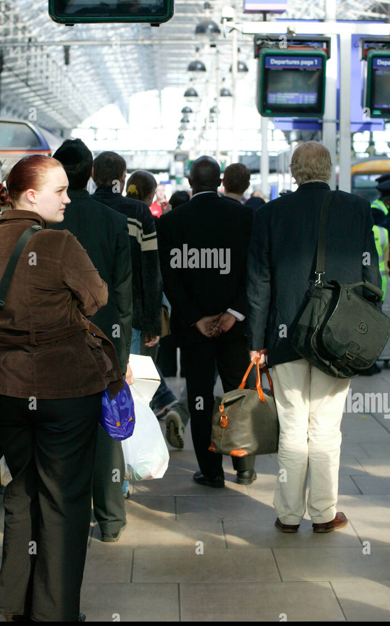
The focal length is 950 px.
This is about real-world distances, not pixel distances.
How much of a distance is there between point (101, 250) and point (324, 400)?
1.33 m

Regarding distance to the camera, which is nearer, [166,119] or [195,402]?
[195,402]

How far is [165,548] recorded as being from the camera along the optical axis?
15.4 feet

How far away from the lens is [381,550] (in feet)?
15.3

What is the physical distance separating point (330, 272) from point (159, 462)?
1.25 metres

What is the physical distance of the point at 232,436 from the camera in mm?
4750

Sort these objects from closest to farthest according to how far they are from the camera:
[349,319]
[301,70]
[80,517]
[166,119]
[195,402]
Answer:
[80,517] → [349,319] → [195,402] → [301,70] → [166,119]

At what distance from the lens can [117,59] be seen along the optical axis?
55333 millimetres

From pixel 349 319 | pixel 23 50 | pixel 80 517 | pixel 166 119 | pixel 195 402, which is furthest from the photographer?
pixel 166 119

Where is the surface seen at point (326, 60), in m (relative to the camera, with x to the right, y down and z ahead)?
(1.60, -3.06, 11.43)

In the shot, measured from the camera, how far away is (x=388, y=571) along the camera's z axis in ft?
14.3

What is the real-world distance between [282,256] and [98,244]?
0.92 meters

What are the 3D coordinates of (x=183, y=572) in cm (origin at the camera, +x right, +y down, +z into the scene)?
(-5, 118, 437)

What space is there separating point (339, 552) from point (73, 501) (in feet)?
5.53

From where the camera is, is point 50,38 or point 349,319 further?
point 50,38

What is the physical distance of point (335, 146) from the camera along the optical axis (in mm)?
11164

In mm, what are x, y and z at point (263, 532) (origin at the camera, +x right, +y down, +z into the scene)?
(354, 1128, 4900)

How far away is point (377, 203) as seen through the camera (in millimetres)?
10691

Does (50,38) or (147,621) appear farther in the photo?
(50,38)

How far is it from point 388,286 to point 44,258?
7.26 m

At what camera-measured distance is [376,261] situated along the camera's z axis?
467cm

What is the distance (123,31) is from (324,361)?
44.3 metres

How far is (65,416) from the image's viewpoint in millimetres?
3335
